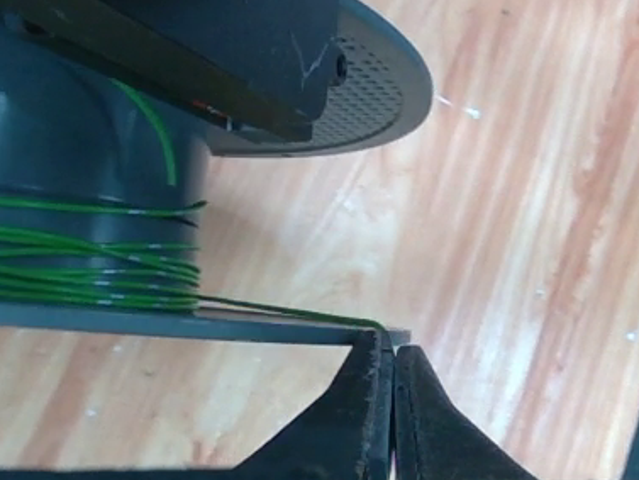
camera range to point 12,387: 0.32 m
point-to-point distance point 563,66–point 258,104: 0.36 m
point 365,94 depth from viewpoint: 0.20 m
more distant: point 133,357 or point 563,66: Point 563,66
greater camera distance (point 378,445, point 263,375): Point 263,375
depth of point 258,104: 0.09 m
